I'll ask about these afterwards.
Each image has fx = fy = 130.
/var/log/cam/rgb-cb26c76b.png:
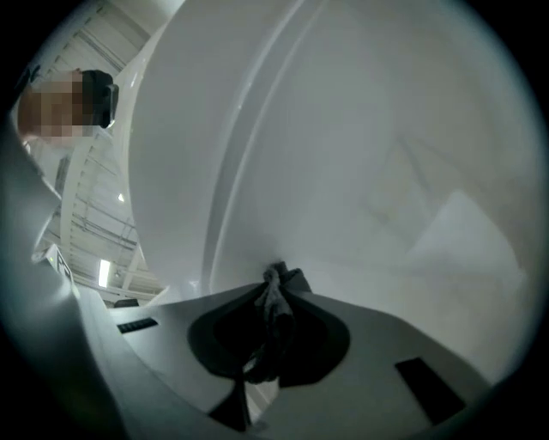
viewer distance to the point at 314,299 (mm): 75
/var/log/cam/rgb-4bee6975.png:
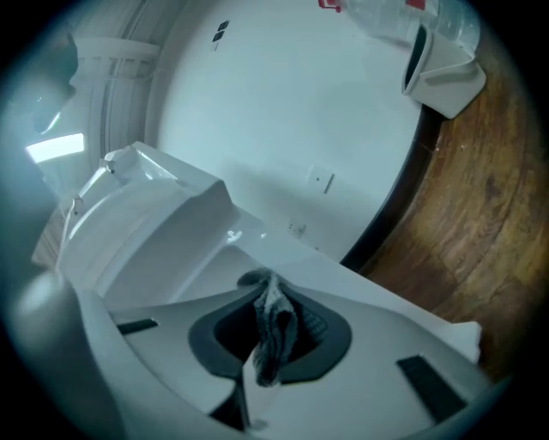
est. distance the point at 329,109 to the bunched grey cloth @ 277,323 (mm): 676
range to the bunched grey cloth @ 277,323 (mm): 79
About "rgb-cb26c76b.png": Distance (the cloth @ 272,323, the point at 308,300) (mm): 32
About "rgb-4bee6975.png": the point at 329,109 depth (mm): 431
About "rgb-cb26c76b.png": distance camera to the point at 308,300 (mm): 73
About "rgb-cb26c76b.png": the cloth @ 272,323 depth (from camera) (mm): 77
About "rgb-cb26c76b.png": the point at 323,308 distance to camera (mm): 63
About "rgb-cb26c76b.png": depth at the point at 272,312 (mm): 83
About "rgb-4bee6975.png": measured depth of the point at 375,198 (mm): 452
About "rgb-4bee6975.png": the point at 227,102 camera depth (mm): 644
